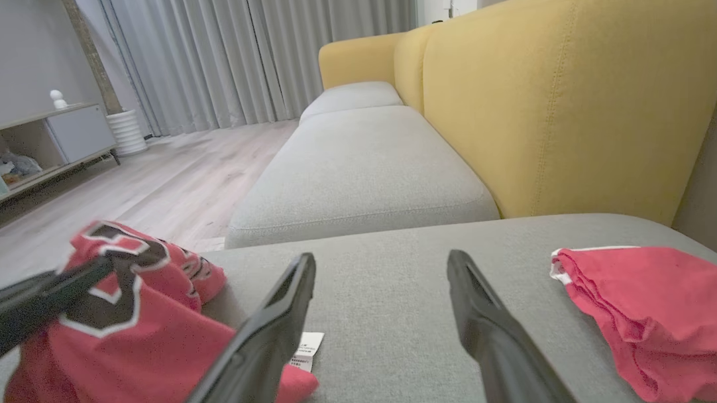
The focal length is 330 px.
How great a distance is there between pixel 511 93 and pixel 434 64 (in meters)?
0.748

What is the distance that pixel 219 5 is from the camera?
130.25 inches

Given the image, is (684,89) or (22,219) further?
(22,219)

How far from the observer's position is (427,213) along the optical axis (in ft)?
2.021

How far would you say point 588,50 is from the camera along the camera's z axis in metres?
0.463

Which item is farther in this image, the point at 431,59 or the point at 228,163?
the point at 228,163

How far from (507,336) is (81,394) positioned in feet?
0.606

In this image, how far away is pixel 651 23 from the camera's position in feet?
1.454

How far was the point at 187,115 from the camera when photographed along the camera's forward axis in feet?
12.112

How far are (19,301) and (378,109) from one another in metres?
1.412

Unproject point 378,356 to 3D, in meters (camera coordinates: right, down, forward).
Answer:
(0.017, 0.129, 0.260)

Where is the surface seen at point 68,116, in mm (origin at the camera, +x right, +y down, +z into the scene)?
(-1989, -578, 2355)

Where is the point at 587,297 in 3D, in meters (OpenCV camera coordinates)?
(0.197, 0.082, 0.262)

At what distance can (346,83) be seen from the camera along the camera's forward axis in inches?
113.44

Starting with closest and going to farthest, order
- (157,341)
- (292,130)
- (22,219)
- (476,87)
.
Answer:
(157,341)
(476,87)
(22,219)
(292,130)

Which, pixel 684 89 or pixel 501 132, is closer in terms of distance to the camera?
pixel 684 89

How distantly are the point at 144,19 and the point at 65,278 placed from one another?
4109mm

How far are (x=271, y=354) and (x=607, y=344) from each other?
0.291 meters

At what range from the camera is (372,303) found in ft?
1.051

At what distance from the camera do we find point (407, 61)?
1886mm

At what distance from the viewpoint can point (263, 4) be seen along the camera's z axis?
10.873 ft

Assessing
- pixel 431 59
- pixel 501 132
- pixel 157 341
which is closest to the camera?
pixel 157 341

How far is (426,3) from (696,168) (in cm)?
274.2
